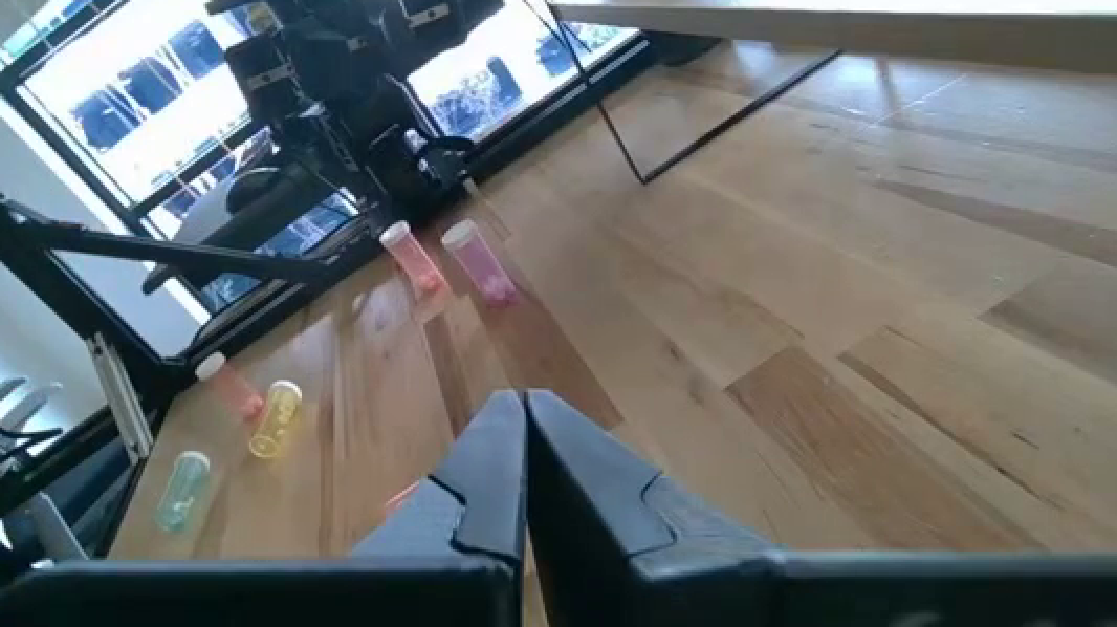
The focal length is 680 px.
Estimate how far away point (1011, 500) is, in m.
0.209
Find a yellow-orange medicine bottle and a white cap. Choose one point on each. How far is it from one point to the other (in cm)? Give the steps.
Yellow-orange medicine bottle: at (269, 439), depth ~ 52.8 cm
White cap: at (212, 363), depth ~ 61.1 cm
Gap across the image ~ 9.1 cm
Depth gap = 61.1 - 52.8 = 8.3 cm
Distance = sqrt(gap across the image**2 + depth gap**2) = sqrt(9.1**2 + 8.3**2) = 12.3 cm
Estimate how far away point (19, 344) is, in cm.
319.3
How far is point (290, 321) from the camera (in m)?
0.738
